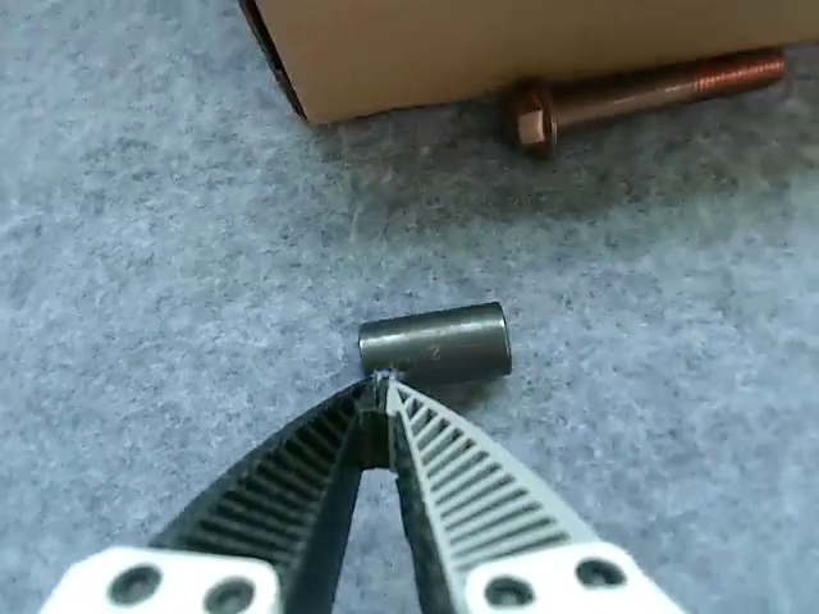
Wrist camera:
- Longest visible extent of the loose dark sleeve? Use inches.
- 1.3 inches.
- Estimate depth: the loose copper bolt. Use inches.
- 5.9 inches.
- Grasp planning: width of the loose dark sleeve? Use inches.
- 0.6 inches.
